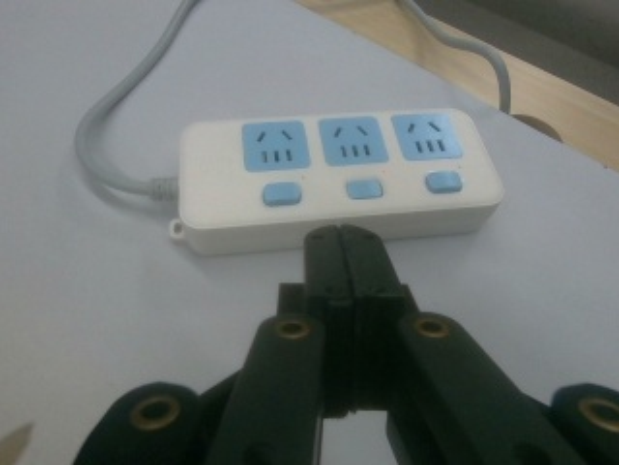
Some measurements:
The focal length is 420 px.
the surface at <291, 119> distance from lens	235 mm
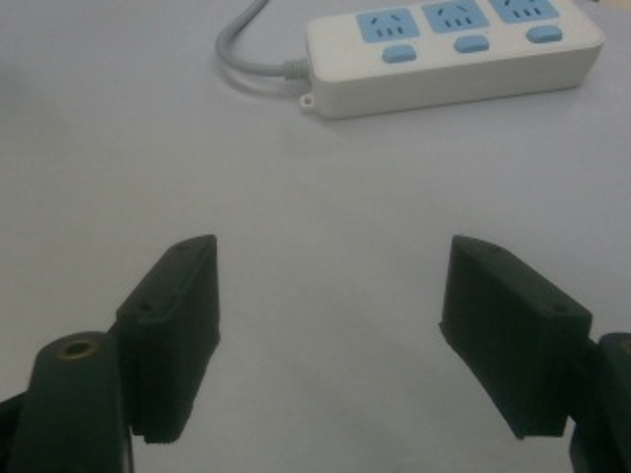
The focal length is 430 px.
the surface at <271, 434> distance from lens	166 mm
